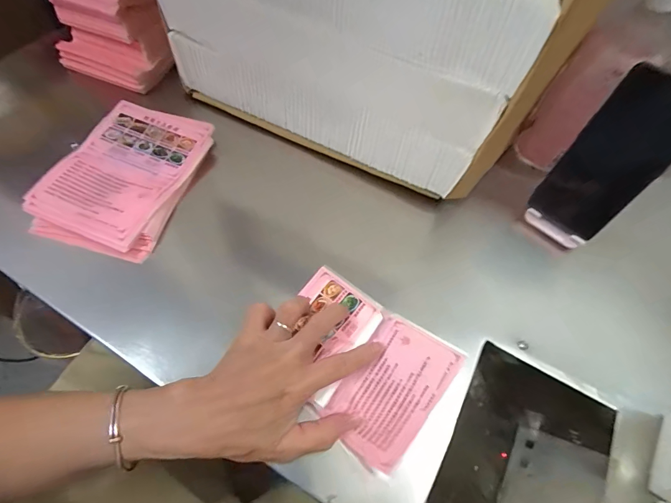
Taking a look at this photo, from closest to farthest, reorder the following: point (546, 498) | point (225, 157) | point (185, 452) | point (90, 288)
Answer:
point (185, 452) < point (546, 498) < point (225, 157) < point (90, 288)

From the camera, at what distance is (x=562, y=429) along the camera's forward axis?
16.63 inches

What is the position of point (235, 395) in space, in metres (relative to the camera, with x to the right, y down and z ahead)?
(-0.075, 0.107, 0.271)

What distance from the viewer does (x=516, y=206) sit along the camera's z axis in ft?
1.45

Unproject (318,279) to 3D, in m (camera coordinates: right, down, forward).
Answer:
(-0.018, 0.028, 0.369)

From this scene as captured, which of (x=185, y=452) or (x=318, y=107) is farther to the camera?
(x=318, y=107)

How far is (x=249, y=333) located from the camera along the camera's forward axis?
0.999ft

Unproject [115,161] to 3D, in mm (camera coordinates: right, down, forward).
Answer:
(-247, -101, 406)

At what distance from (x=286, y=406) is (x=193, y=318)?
623mm

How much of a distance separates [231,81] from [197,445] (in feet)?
1.24

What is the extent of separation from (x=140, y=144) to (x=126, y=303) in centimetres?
48.0

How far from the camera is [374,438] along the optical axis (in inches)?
11.70

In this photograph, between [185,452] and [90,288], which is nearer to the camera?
[185,452]

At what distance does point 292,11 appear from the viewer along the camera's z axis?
1.045 ft

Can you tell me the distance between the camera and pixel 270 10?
12.94 inches

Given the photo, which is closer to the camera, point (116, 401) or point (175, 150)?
point (116, 401)

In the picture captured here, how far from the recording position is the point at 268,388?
0.28 meters

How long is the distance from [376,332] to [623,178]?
11.00 inches

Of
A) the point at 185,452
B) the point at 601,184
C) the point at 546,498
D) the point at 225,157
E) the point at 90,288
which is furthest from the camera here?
the point at 90,288

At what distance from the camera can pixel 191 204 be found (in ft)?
2.15

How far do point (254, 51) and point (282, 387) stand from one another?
33.3 centimetres

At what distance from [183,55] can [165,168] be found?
0.14 meters

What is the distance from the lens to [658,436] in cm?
31.8
